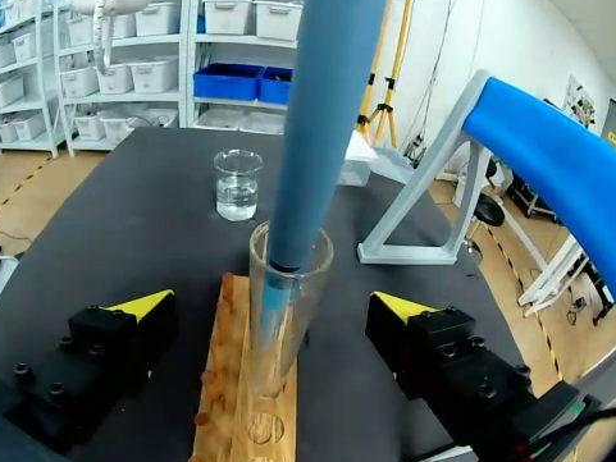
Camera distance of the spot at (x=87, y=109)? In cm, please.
It's about 162.9cm away.

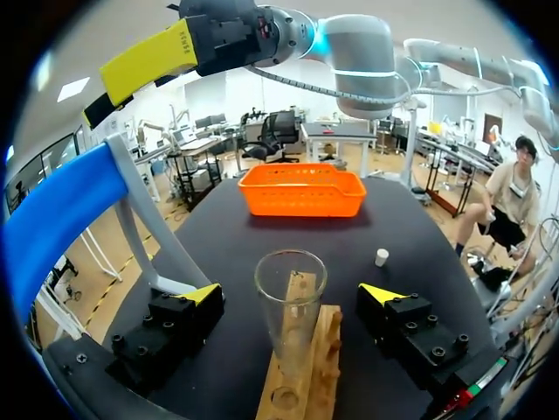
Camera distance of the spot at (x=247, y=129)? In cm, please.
It's about 343.0cm away.

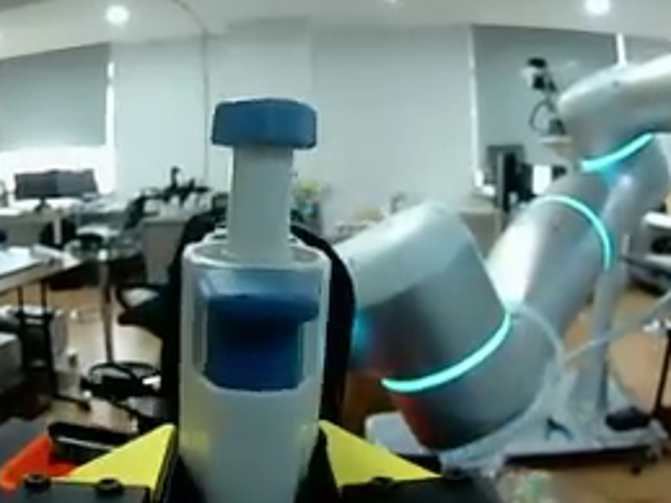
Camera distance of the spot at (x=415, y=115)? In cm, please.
It's about 517.0cm away.

